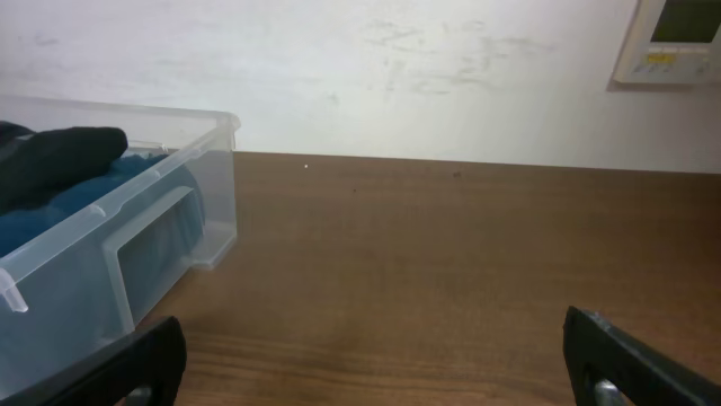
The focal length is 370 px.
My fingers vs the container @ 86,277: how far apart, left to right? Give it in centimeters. 16.7 cm left
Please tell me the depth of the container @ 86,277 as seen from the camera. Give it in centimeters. about 22.2 cm
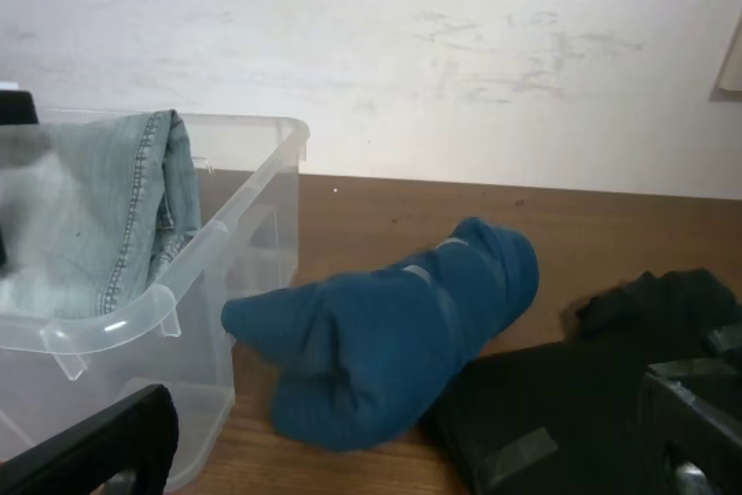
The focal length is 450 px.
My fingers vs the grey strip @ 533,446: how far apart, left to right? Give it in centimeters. 7.0 cm right
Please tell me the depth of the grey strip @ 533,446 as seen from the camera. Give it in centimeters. about 21.5 cm
